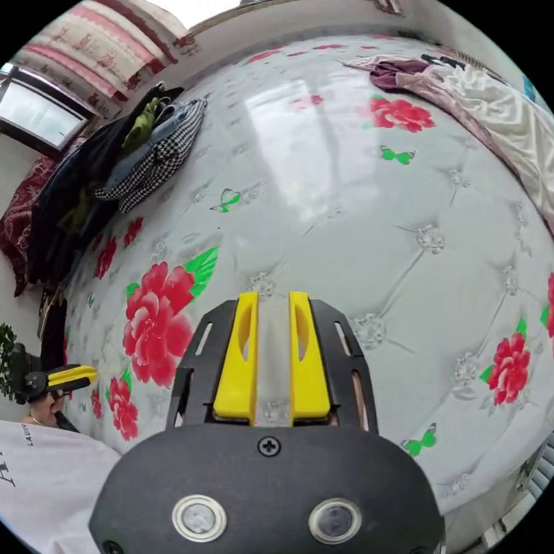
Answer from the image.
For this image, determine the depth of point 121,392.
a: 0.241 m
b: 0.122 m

a

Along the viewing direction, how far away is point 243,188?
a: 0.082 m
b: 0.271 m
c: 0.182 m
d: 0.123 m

b

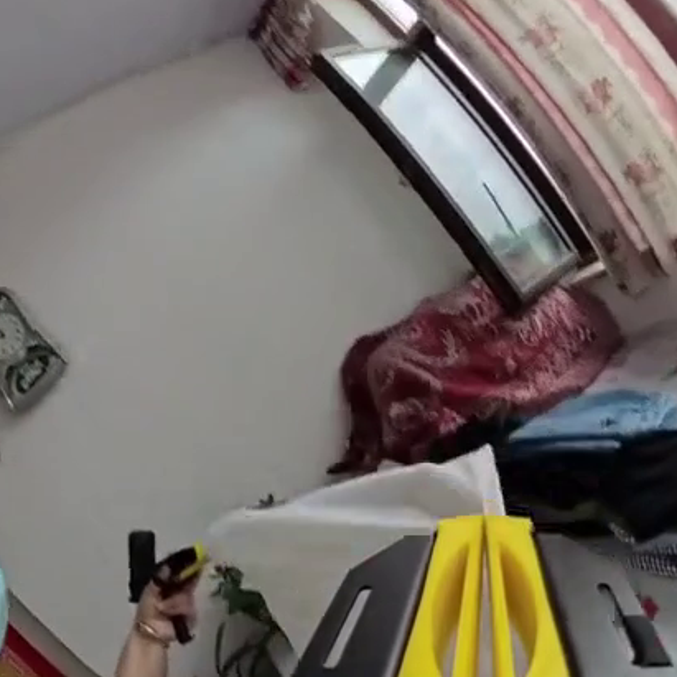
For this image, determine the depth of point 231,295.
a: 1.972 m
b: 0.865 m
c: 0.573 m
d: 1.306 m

a

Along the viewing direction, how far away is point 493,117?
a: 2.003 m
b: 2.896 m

a

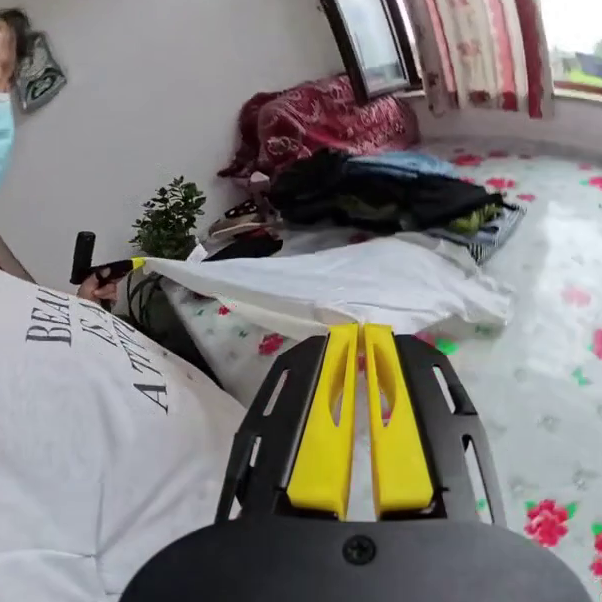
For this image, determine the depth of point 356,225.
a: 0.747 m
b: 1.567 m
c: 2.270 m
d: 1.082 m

d

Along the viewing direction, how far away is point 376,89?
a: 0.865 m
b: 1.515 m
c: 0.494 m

b

